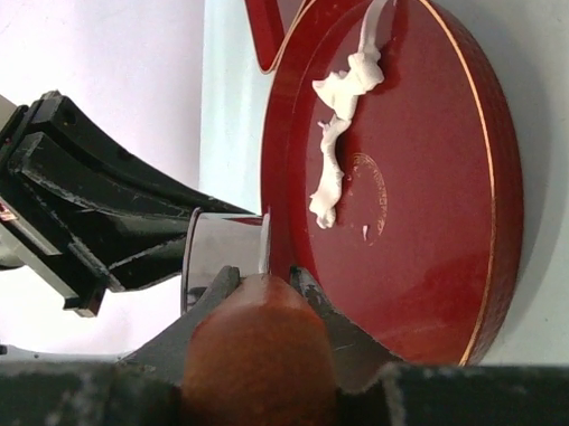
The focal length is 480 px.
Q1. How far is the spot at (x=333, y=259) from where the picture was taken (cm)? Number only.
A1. 40.8

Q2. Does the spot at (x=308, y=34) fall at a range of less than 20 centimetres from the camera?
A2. no

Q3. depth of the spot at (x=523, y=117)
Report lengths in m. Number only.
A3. 0.229

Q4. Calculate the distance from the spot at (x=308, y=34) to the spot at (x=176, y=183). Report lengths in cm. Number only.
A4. 20.8

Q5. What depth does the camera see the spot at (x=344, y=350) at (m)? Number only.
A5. 0.084

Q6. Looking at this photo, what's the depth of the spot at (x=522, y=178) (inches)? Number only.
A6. 9.1

